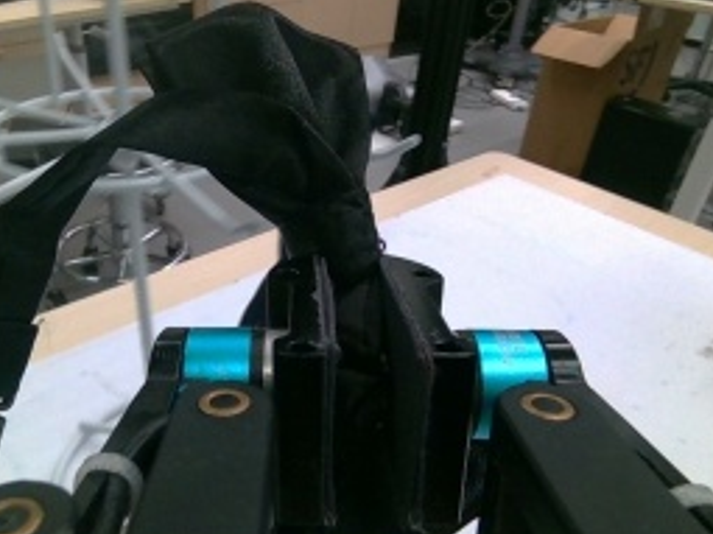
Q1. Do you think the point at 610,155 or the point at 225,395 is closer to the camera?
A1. The point at 225,395.

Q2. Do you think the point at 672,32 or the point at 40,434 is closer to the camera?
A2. The point at 40,434.

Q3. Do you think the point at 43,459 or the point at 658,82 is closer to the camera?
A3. The point at 43,459.

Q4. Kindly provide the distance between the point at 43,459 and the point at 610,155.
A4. Approximately 2.24 metres.

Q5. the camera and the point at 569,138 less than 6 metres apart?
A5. Yes.

